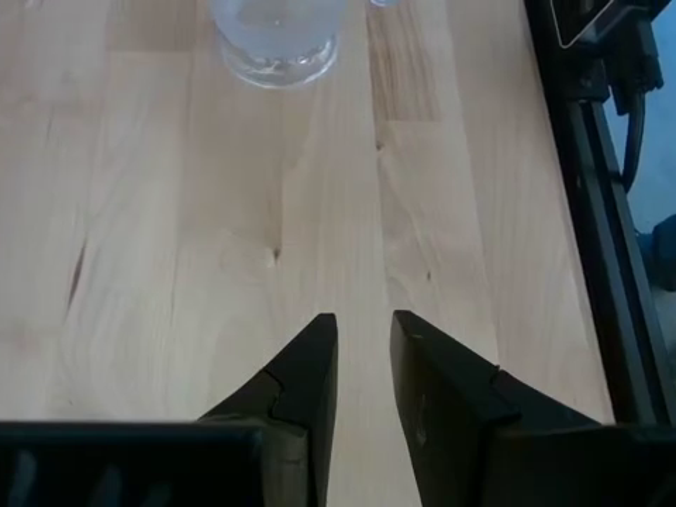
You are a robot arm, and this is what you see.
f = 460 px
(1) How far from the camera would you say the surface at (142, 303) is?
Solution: 19.4 cm
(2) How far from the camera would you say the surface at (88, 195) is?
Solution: 20.7 cm
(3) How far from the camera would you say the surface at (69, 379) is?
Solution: 18.0 cm
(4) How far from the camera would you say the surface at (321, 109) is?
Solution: 23.8 cm
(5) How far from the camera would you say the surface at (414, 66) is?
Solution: 25.5 cm
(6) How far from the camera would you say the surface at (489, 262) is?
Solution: 22.2 cm
